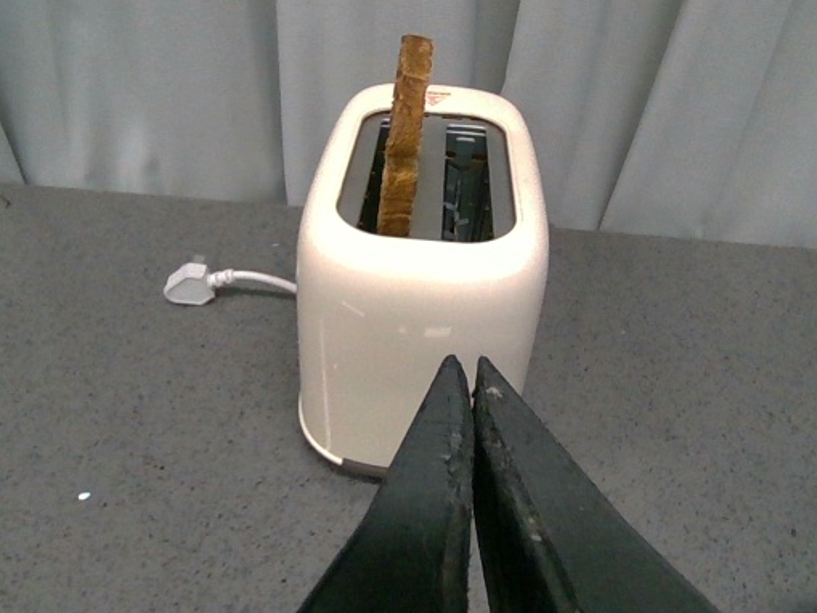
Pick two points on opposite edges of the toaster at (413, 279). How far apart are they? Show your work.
True size ≈ 11.8 cm
Edge pixels: (297, 279), (544, 279)
Apparent size = 544 - 297 = 247 px
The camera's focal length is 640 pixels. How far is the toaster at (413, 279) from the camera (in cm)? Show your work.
Distance from the camera = focal length * true size / apparent size = 640 * 11.8 / 247 = 30.6 cm
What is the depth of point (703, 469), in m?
0.404
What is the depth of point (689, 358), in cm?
48.9
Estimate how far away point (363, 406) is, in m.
0.337
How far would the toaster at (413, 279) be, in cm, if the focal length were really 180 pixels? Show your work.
Distance from the camera = focal length * true size / apparent size = 180 * 11.8 / 247 = 8.6 cm
